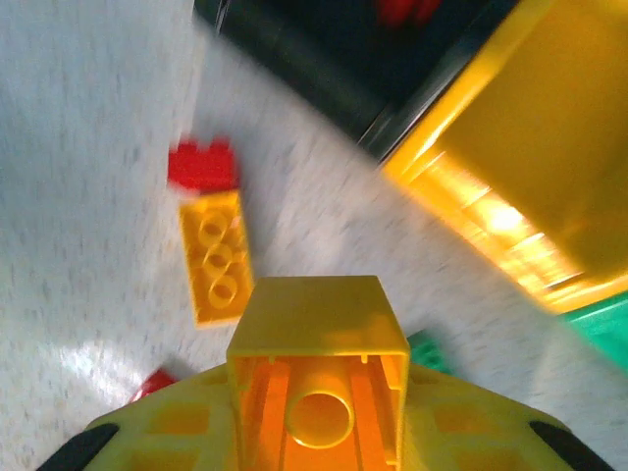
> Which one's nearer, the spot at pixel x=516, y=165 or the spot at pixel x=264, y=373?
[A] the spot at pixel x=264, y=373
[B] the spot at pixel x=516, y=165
A
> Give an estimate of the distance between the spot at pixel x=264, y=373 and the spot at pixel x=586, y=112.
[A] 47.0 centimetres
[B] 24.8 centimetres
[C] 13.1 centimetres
B
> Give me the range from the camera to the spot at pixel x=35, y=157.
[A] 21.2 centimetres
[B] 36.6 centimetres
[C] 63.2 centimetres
A
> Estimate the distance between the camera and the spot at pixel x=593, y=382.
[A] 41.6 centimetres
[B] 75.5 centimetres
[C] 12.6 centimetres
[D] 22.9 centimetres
D
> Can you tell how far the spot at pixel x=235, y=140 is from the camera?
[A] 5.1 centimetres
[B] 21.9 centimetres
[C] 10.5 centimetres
B
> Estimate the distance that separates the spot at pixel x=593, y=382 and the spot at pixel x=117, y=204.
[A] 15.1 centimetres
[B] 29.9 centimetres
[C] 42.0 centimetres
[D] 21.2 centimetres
B
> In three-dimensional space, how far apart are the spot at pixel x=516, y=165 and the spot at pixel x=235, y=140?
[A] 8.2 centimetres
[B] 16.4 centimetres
B
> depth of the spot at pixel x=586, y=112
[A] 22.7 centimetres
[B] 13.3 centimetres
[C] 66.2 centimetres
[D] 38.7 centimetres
A
